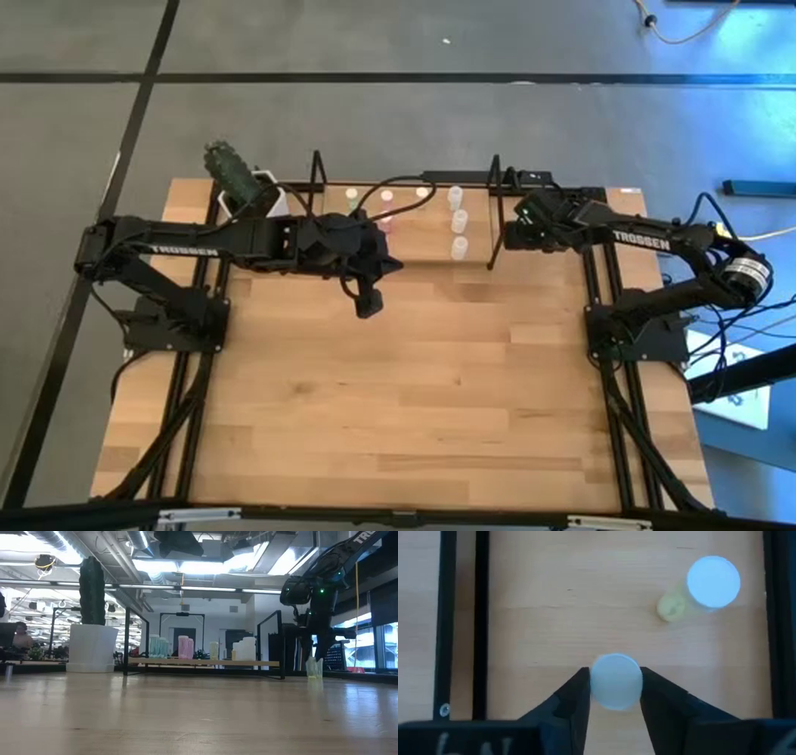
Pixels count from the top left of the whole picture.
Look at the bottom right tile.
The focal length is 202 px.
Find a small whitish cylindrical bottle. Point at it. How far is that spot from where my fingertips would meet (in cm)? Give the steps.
Where the fingertips would meet: at (616, 674), depth ≈ 10.9 cm
Small whitish cylindrical bottle: at (615, 681), depth ≈ 9.6 cm
Ahead = object depth - fingertip depth = 9.6 - 10.9 = -1.3 cm
Right of the fingertips ≈ -0.1 cm
Down from the fingertips ≈ 0.1 cm
Total distance = sqrt(ahead^2 + right^2 + down^2) = sqrt((-1.3)^2 + (-0.1)^2 + 0.1^2) = 1.3 cm
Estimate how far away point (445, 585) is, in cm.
11.6
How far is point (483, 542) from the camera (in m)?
0.160
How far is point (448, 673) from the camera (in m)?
0.116
